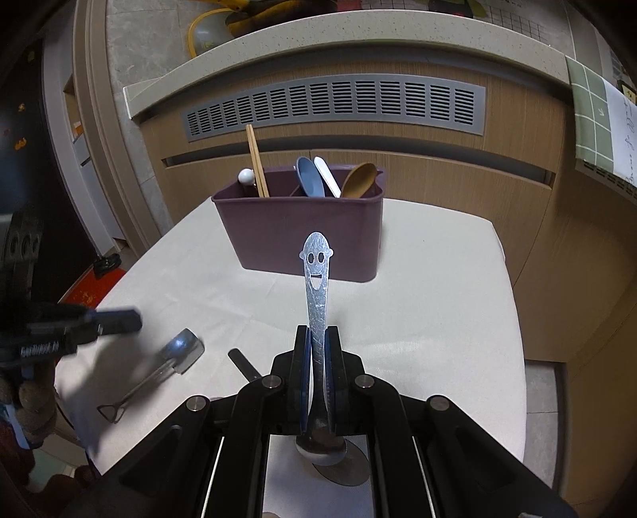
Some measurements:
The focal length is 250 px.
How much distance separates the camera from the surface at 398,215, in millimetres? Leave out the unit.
364

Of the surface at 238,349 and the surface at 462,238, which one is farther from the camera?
surface at 462,238

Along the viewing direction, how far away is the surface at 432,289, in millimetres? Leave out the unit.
249

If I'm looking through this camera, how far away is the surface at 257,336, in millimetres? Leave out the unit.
233

